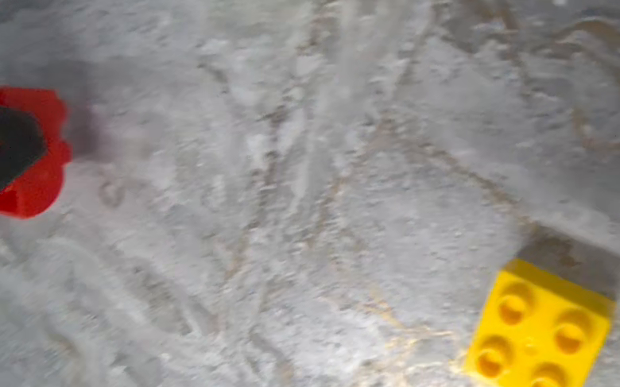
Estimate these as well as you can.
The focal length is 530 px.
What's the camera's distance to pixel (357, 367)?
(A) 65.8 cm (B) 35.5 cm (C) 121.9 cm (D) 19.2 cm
D

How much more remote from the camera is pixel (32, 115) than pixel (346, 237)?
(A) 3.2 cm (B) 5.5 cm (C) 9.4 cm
B

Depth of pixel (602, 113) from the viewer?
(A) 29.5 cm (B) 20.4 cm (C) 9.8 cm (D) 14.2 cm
D

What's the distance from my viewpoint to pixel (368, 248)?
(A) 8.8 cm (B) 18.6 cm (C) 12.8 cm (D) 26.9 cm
B

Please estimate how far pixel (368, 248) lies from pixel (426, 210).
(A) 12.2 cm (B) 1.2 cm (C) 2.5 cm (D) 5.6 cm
C

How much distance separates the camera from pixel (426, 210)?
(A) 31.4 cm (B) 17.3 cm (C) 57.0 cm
B

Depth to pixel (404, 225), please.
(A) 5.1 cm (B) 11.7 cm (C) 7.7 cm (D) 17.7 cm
D

